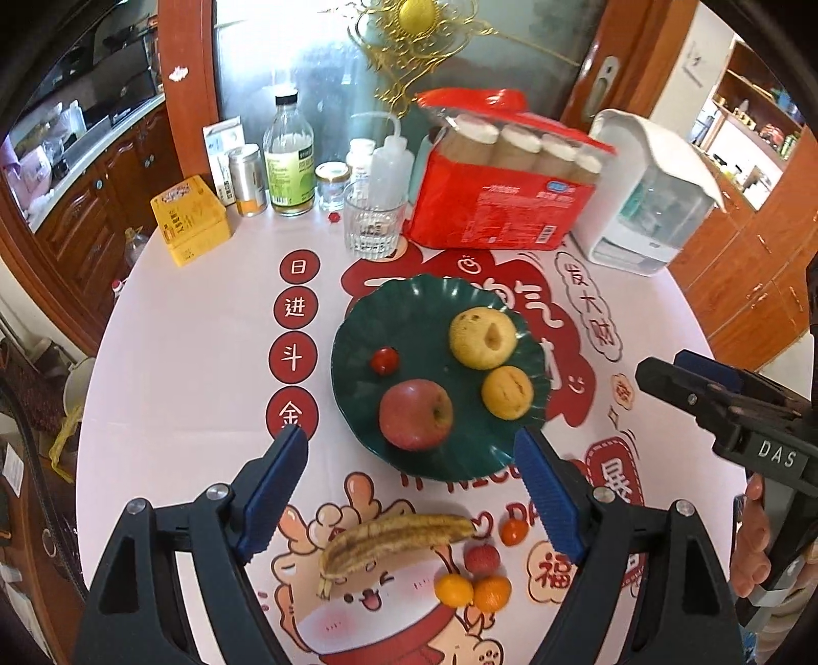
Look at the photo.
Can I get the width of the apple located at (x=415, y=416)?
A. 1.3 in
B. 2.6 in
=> B
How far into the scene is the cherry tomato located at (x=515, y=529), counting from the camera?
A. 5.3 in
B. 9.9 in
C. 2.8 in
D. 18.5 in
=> B
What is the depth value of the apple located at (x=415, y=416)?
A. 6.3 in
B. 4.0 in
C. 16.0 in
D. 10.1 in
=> D
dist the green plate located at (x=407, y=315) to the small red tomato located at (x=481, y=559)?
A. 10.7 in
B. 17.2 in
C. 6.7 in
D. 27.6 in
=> A
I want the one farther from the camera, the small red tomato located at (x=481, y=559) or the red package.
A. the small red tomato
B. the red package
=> B
